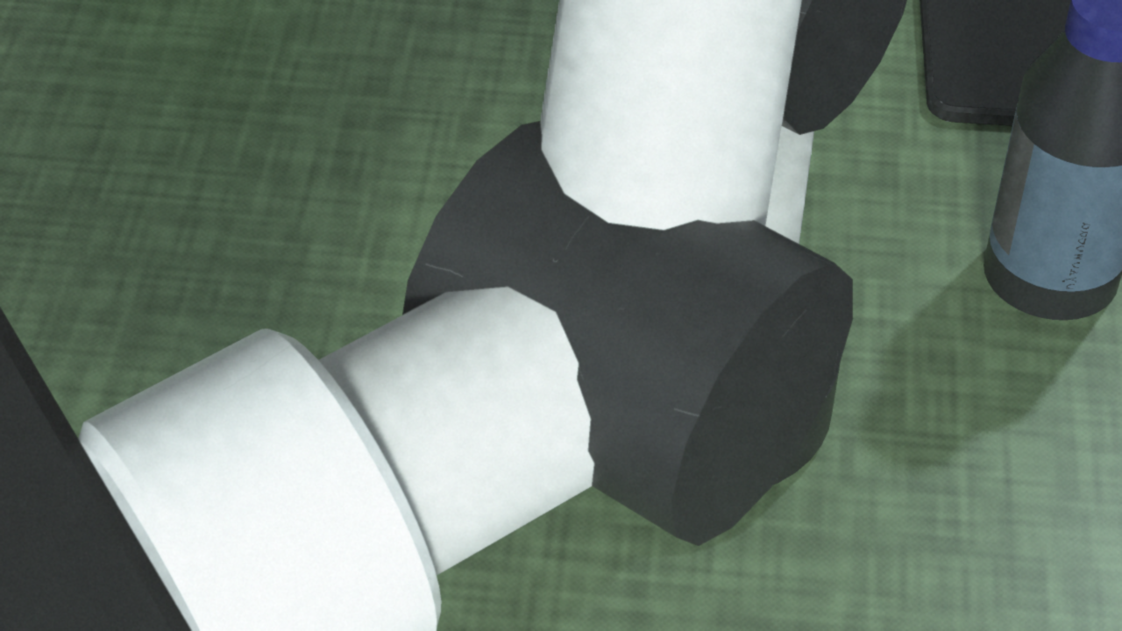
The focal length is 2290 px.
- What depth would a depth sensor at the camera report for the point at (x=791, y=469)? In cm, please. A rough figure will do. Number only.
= 77
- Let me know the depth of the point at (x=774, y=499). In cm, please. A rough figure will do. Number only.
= 77
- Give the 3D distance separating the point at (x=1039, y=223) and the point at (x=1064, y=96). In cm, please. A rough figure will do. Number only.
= 5
